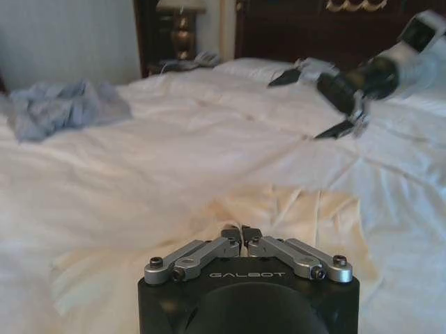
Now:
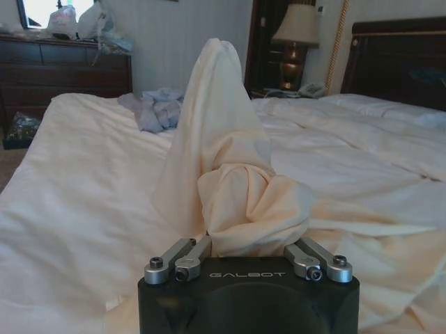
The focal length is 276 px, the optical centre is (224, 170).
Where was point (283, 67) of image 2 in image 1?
[175, 36]
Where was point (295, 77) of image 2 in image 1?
[189, 46]
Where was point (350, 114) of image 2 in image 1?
[243, 83]
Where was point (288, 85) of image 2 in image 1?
[183, 55]
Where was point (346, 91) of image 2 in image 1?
[239, 55]
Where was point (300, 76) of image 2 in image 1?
[193, 44]
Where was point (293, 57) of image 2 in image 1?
[182, 25]
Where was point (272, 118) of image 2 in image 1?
[170, 98]
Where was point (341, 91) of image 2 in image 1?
[235, 56]
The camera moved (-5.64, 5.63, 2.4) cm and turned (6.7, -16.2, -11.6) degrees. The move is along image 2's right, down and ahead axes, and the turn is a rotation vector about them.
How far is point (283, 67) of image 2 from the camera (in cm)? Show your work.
In image 1: (175, 36)
Lens distortion: small
With the camera's turn undone = (175, 36) rotated by (-6.7, 16.2, 11.6) degrees = (277, 75)
Parallax in y = 75 - 67 = 8 px, too small to triangulate
Depth by eye ≈ 258.5 cm
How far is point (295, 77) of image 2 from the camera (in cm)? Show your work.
In image 1: (189, 46)
Lens distortion: small
With the camera's turn undone = (189, 46) rotated by (-6.7, 16.2, 11.6) degrees = (289, 85)
Parallax in y = 85 - 77 = 8 px, too small to triangulate
Depth by eye ≈ 257.2 cm
